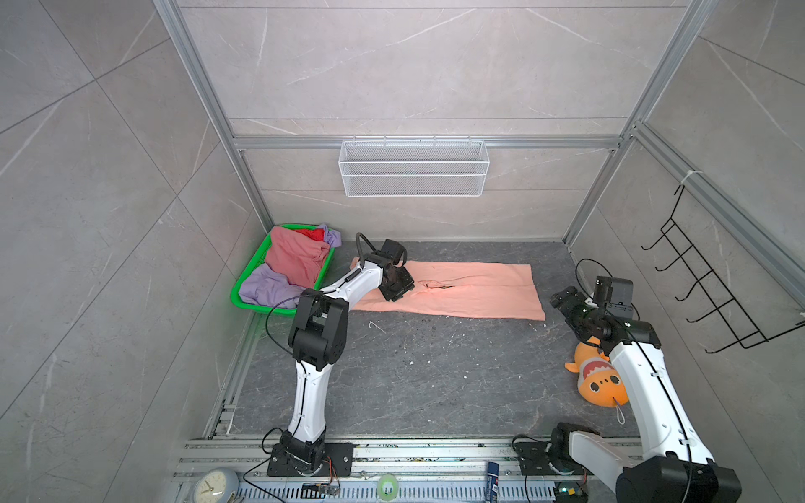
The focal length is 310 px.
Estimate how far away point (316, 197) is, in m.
1.11
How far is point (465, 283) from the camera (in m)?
1.08
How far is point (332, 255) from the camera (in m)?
1.05
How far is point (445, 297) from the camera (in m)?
1.05
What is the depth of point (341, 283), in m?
0.63
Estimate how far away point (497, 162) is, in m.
0.99
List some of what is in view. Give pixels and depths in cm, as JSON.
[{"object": "red t-shirt", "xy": [318, 234], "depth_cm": 107.7}, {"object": "dusty rose t-shirt", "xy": [299, 257], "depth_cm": 107.0}]
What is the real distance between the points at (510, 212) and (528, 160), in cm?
21.9
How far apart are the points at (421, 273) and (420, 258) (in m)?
0.08
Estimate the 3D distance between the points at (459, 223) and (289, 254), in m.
0.65
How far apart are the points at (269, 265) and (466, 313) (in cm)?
69.6
